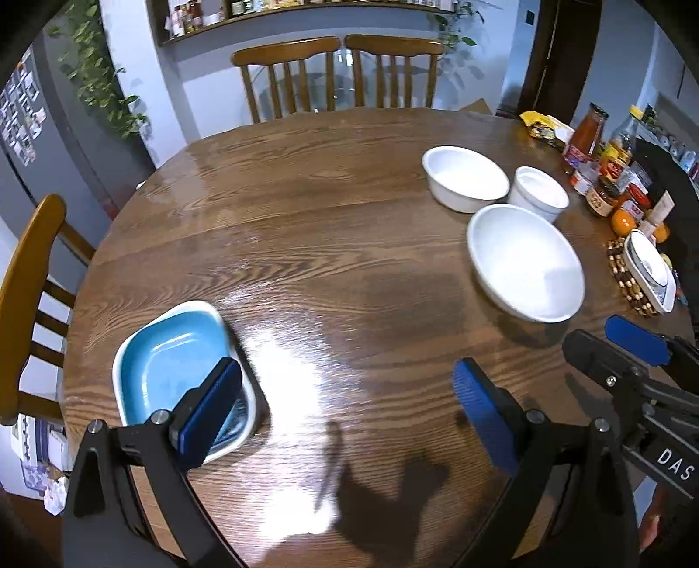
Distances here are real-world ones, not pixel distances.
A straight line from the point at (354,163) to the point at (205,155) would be 30.9 centimetres long.
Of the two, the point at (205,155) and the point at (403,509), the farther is the point at (205,155).
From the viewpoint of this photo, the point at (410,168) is 37.6 centimetres away.
